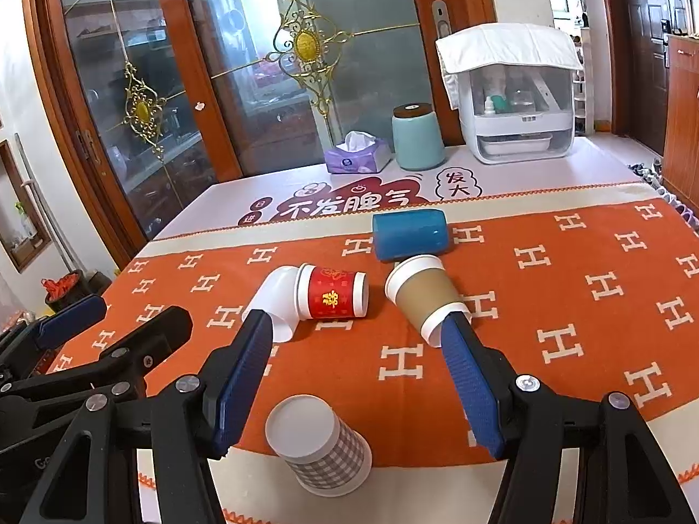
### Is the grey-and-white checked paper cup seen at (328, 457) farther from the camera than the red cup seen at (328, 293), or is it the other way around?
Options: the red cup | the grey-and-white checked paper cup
the red cup

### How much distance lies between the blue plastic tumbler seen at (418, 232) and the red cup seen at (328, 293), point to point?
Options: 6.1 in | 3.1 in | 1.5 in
6.1 in

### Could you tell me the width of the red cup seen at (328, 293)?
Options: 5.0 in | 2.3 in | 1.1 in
2.3 in

